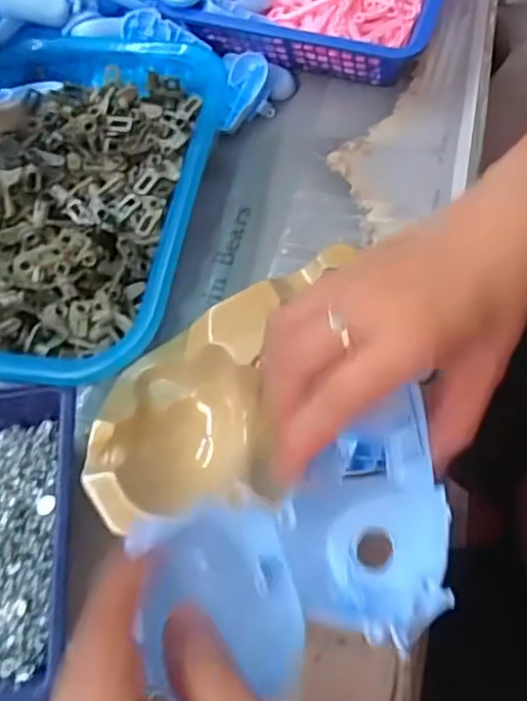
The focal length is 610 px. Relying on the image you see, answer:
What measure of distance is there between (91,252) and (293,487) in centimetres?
20.3

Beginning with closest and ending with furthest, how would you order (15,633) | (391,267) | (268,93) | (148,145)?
(391,267)
(15,633)
(148,145)
(268,93)

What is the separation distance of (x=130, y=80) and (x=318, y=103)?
149 millimetres

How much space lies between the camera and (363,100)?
46.2 centimetres

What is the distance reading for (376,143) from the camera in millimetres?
434

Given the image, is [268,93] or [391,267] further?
[268,93]

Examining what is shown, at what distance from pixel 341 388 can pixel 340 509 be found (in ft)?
0.233

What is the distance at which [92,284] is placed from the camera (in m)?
0.385

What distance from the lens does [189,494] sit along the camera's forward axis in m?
0.344

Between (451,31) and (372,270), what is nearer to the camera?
(372,270)

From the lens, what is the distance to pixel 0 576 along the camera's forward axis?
354 mm

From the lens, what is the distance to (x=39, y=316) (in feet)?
1.262

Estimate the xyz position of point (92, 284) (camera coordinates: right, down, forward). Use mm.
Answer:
(-102, -46, 385)

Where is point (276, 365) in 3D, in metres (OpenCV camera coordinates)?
(0.007, 0.003, 0.259)

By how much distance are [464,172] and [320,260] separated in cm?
15.1

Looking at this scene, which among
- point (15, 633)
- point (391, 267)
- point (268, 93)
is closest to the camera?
point (391, 267)

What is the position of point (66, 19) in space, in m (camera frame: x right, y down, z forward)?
(-0.148, -0.249, 0.431)

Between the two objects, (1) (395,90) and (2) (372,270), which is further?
(1) (395,90)

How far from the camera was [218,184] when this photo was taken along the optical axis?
0.446m

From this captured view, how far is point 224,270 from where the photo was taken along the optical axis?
1.368 ft

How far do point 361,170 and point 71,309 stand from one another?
0.721 feet

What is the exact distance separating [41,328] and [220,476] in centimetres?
14.0

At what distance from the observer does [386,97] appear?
1.505 feet
